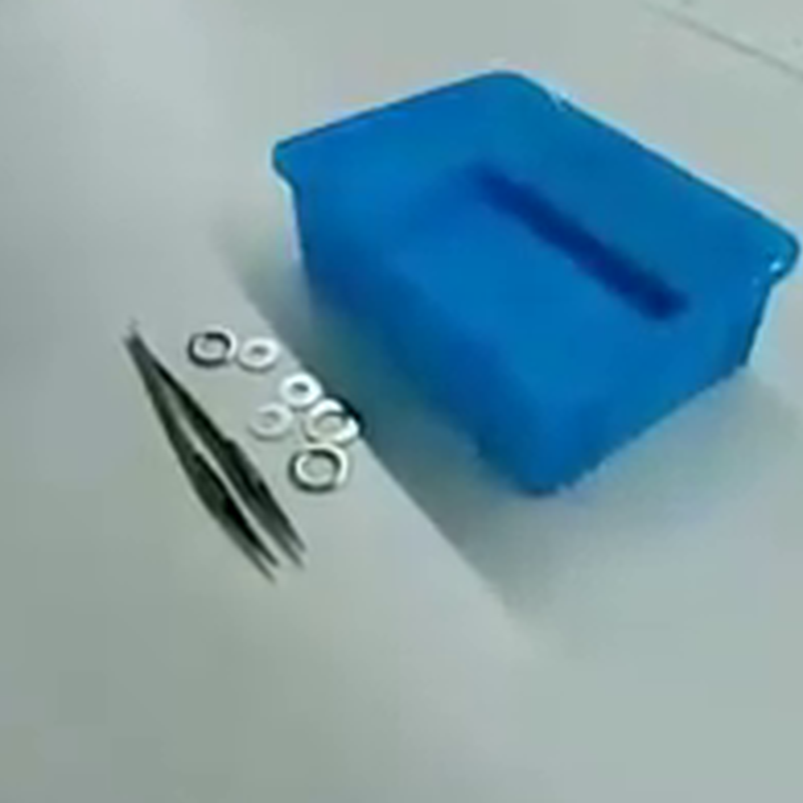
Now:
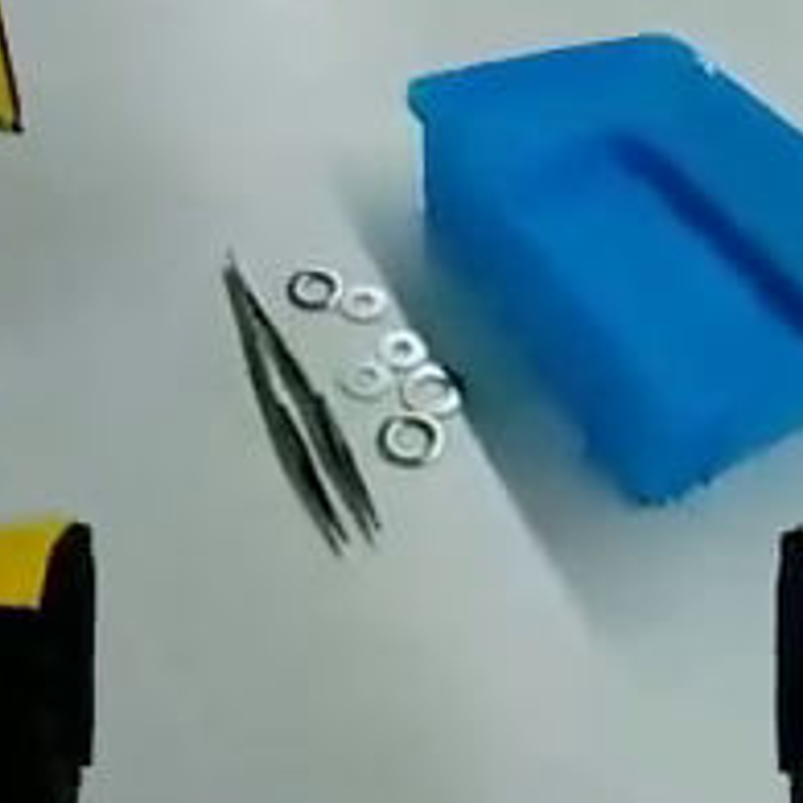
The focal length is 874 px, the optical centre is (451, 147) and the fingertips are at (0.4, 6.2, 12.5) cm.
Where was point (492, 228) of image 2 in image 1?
[367, 270]
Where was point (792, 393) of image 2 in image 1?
[662, 378]
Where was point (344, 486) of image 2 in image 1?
[266, 518]
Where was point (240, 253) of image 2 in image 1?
[142, 324]
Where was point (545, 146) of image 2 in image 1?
[408, 188]
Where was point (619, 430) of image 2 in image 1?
[507, 434]
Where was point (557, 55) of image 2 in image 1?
[411, 102]
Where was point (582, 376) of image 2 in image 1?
[467, 391]
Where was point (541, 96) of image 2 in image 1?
[400, 143]
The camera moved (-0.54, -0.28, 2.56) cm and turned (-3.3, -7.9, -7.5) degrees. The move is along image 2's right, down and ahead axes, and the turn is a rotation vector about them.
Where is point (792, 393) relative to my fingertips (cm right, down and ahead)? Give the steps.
Same point in image 1: (662, 378)
Lens distortion: too large to triangulate
Depth by eye ~ 21.6 cm
Right of the camera ~ 9.2 cm
Down from the camera ~ 6.6 cm
From the fingertips = (right, down, depth) - fingertips = (9.2, 6.6, 21.6) - (0.4, 6.2, 12.5) = (8.8, 0.4, 9.1) cm
If I closed now, would that point be between the fingertips? no
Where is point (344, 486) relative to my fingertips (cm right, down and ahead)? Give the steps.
Same point in image 1: (266, 518)
Lens distortion: too large to triangulate
Depth by eye ~ 23.0 cm
Right of the camera ~ -3.0 cm
Down from the camera ~ 9.5 cm
From the fingertips = (right, down, depth) - fingertips = (-3.0, 9.5, 23.0) - (0.4, 6.2, 12.5) = (-3.4, 3.3, 10.5) cm
If I closed now, would that point be between the fingertips? no
